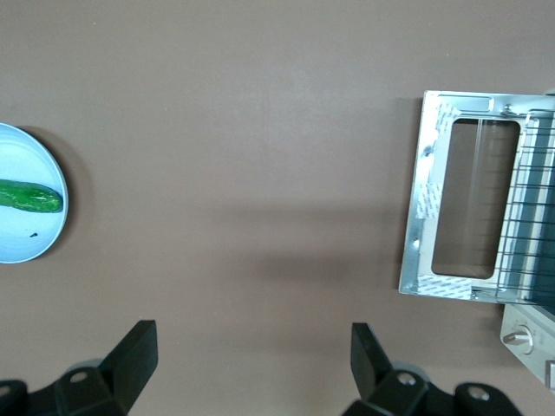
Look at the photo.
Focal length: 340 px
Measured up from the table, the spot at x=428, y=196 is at 4 cm.
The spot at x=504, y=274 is 4 cm above the table.
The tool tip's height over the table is 37 cm.
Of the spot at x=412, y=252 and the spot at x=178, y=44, the spot at x=412, y=252 is higher.
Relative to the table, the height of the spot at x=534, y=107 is 4 cm.
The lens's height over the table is 52 cm.
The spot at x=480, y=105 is 4 cm above the table.
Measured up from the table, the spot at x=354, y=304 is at 0 cm.
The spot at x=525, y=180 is 4 cm above the table.
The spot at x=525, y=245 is 4 cm above the table.
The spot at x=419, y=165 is 4 cm above the table.
